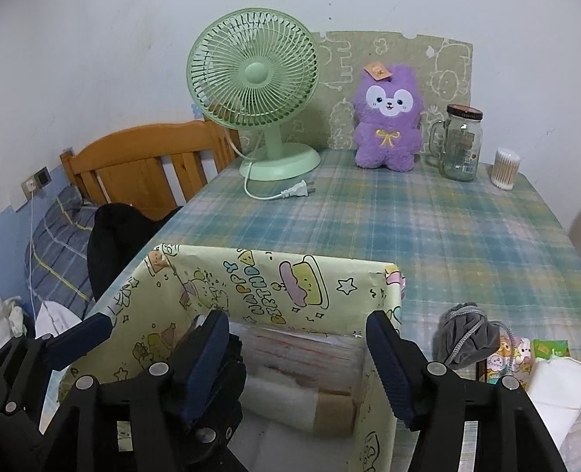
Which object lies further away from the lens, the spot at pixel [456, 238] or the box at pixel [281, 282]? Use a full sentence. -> Depth comparison of the spot at pixel [456, 238] and the box at pixel [281, 282]: the farther is the spot at pixel [456, 238].
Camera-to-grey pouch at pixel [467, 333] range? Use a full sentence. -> From where the picture was taken, the grey pouch at pixel [467, 333] is about 17 centimeters away.
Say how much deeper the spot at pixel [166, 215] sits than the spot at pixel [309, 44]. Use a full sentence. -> From the viewpoint, the spot at pixel [166, 215] is farther than the spot at pixel [309, 44] by approximately 55 centimeters.
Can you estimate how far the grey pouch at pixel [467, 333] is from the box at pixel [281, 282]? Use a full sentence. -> Measured in 3D, the distance from the box at pixel [281, 282] to the grey pouch at pixel [467, 333] is 15 centimeters.
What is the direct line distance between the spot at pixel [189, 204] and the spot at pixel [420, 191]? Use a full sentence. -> Measured in 3D, the distance from the spot at pixel [189, 204] to the spot at pixel [420, 191] is 42 centimeters.
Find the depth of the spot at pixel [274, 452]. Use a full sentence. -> The photo places the spot at pixel [274, 452] at a depth of 15 centimeters.
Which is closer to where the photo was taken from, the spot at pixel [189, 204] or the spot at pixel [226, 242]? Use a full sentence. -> Looking at the spot at pixel [189, 204] and the spot at pixel [226, 242], the camera sits closer to the spot at pixel [226, 242].
